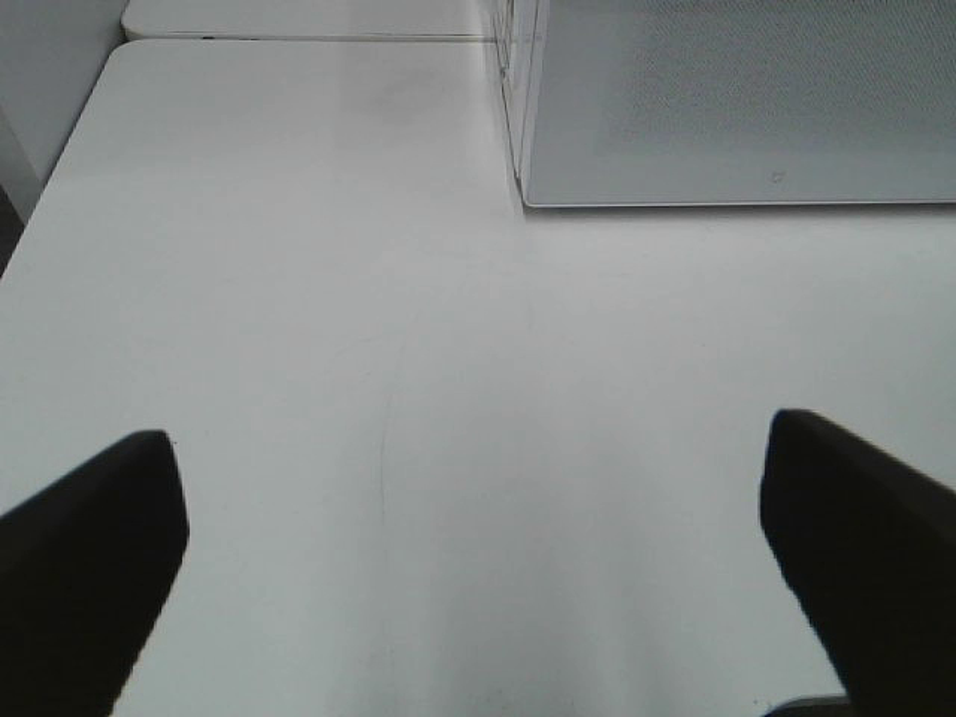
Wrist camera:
Input: In the direction the gripper is pointing, how far off is the microwave located at x=643, y=100? [centimetres] Return JSON.
Output: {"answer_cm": 39.6}
Input: Relative to my gripper, is the microwave located at x=643, y=100 on the left or the right? Return JSON.
Output: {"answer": "right"}
Input: Vertically, in the tool's frame, how far is it from the tool tip's line to the microwave located at x=643, y=100? [centimetres] Return JSON. Positive means down.
Output: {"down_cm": -3.9}
